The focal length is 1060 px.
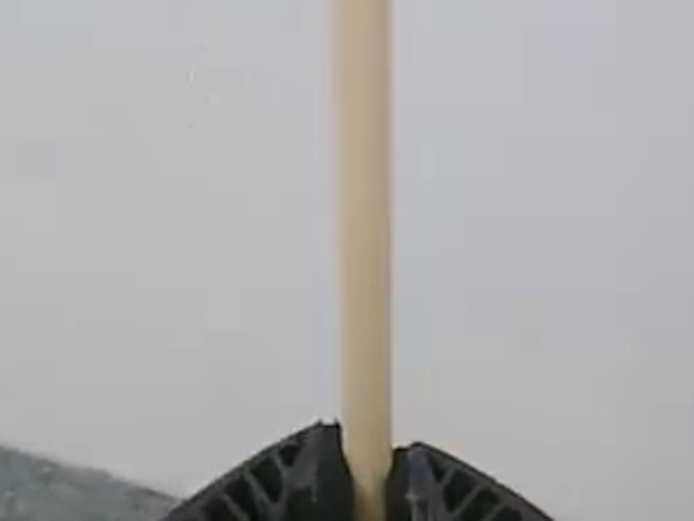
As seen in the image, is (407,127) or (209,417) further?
(209,417)

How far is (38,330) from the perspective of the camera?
1.437ft

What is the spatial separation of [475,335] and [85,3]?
17.9 centimetres

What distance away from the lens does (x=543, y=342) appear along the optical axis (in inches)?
14.95

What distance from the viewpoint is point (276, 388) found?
421mm

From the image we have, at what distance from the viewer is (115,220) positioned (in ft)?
1.331

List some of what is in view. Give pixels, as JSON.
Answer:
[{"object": "wooden chopstick", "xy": [363, 115]}]

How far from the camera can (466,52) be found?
34.2 cm

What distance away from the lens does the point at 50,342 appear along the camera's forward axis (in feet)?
1.440

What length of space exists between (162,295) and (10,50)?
0.344 ft

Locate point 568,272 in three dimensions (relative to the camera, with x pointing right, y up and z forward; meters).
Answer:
(0.077, -0.004, 0.365)

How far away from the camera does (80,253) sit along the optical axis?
1.366 feet

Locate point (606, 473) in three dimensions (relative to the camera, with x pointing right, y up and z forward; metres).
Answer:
(0.098, -0.080, 0.397)

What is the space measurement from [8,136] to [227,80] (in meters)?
0.092

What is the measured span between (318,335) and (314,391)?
2.6 cm

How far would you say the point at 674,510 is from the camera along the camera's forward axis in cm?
39.6

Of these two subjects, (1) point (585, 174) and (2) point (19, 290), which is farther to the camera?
(2) point (19, 290)
